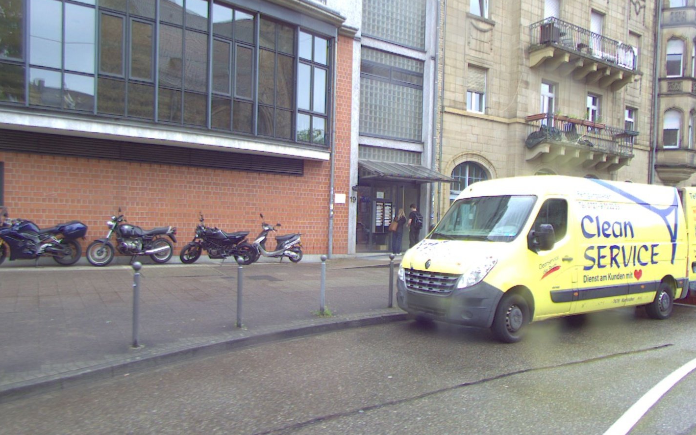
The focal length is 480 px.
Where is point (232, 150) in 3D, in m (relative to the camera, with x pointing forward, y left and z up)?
(13.97, 3.38, 1.86)

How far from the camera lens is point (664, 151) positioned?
26872mm

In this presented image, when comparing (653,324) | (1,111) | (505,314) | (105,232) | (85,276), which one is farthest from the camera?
(105,232)

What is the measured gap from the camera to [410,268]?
24.6ft

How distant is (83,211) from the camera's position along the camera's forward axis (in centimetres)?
1179

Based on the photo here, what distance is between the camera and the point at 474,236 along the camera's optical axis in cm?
720

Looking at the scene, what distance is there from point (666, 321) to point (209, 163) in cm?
1112

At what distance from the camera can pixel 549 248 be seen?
24.2ft

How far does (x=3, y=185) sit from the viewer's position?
10848 mm

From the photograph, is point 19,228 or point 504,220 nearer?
point 504,220

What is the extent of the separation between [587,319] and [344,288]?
14.2 feet

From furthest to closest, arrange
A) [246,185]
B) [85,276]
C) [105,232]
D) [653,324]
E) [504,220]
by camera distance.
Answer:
[246,185] > [105,232] > [85,276] > [653,324] > [504,220]

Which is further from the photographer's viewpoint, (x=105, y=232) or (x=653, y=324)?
(x=105, y=232)

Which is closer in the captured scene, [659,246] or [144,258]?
[659,246]

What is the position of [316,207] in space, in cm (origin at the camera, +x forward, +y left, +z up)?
(1551, 103, 30)

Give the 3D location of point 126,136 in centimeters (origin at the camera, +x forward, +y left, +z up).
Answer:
(1234, 576, 202)

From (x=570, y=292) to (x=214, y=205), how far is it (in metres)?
9.58

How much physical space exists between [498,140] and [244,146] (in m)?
11.1

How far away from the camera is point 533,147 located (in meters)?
20.1

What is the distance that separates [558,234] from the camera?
297 inches

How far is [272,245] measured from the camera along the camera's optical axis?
13.7 meters

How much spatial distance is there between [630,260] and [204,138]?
9933 mm

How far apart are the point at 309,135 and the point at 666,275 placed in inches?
376
